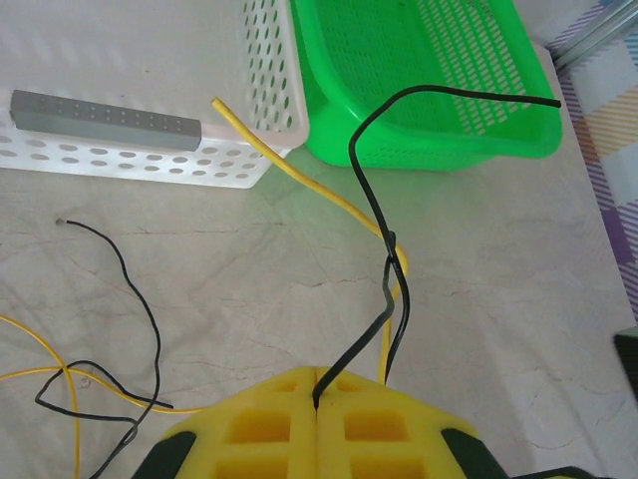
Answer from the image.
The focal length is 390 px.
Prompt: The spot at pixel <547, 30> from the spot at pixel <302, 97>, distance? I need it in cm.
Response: 64.1 centimetres

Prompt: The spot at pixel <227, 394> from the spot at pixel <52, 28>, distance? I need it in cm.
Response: 27.4 centimetres

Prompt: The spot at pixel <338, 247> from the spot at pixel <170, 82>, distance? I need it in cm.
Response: 18.1 centimetres

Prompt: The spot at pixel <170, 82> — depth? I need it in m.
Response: 0.295 metres

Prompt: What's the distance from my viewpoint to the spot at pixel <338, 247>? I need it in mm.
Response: 316 millimetres

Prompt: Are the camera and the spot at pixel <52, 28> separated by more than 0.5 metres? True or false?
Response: false

